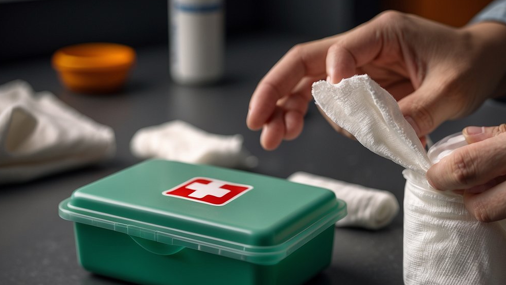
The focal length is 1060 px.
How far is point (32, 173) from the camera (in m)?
0.80
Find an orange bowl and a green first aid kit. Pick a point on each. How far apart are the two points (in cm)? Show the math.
Orange bowl: at (93, 66), depth ≈ 103.3 cm
Green first aid kit: at (205, 232), depth ≈ 61.0 cm
Difference across the image ≈ 20.2 cm
Depth difference = 103.3 − 61.0 = 42.3 cm
Straight-line distance = √(difference across the image² + depth difference²) = √(20.2² + 42.3²) = 46.9 cm
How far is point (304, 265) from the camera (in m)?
0.65
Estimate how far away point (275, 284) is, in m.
0.62
